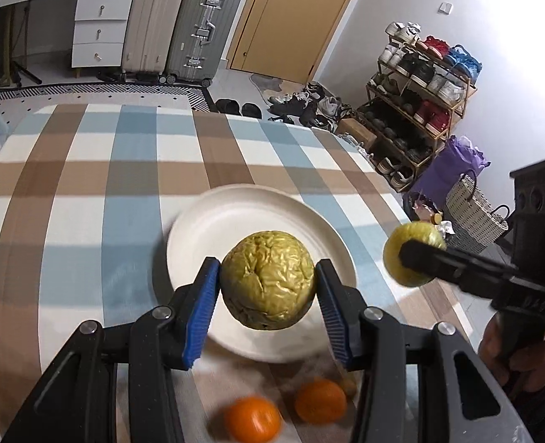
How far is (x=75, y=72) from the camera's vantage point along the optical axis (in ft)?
4.715

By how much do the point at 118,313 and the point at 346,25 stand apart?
3511 millimetres

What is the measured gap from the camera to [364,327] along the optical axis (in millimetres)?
79

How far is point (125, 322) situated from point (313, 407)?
218mm

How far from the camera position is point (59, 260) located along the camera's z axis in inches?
9.04

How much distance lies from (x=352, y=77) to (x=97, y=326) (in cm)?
313.2

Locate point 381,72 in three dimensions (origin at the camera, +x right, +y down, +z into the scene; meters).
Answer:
(1.034, -1.372, 1.942)

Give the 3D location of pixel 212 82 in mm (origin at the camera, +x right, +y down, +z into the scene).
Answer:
(-557, -1281, 2089)

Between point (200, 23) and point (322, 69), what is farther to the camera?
point (322, 69)

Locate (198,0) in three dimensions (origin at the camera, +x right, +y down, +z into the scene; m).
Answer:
(-0.554, -1.629, 1.314)

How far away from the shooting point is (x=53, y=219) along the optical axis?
0.828 ft

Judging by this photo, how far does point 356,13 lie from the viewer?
87.99 inches

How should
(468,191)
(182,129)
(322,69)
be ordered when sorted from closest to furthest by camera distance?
1. (182,129)
2. (468,191)
3. (322,69)

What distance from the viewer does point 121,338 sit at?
0.226ft

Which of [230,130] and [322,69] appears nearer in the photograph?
[230,130]

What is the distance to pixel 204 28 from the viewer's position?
1.532 meters

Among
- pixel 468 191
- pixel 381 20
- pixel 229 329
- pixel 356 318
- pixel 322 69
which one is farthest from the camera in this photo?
pixel 322 69

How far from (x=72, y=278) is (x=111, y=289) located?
5.4 centimetres

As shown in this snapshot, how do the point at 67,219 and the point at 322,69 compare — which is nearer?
the point at 67,219

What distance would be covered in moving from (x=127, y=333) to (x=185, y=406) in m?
0.204

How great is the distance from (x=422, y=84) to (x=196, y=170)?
198.6 cm

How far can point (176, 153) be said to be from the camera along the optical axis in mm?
434

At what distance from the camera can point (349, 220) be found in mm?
500
